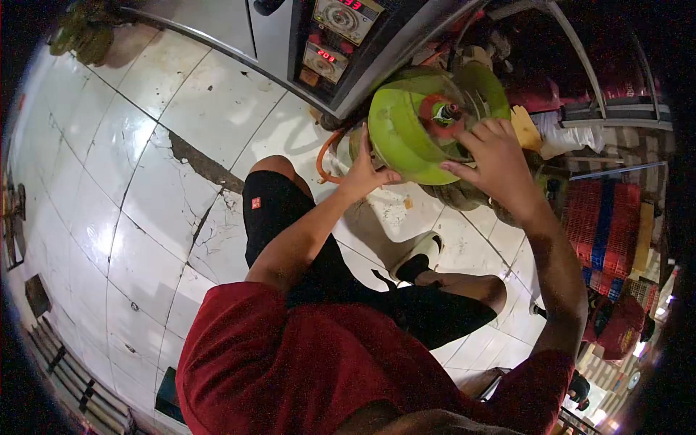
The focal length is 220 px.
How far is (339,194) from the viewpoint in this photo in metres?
0.461

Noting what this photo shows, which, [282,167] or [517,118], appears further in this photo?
[517,118]

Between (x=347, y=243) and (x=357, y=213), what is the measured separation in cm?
11.9

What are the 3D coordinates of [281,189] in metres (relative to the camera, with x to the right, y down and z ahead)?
(-0.133, -0.049, 0.477)

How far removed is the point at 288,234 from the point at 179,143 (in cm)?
63.0

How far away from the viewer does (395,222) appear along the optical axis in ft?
2.845

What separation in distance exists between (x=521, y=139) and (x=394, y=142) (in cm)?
98.6

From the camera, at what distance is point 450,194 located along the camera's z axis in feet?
2.471

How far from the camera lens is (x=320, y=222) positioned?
0.434m

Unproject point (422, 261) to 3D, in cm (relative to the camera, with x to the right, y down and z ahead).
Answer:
(32.7, 20.2, 85.0)

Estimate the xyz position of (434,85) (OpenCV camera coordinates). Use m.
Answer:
(0.170, -0.233, 0.339)

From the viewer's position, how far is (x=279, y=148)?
2.373 ft

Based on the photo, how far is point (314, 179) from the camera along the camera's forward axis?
2.495 feet

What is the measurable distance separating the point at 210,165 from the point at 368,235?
25.28 inches

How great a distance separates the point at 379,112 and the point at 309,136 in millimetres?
414

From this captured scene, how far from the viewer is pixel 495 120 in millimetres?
256

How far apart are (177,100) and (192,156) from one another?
0.253m

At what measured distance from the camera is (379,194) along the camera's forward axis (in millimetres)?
835

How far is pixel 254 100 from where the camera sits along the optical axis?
26.72 inches
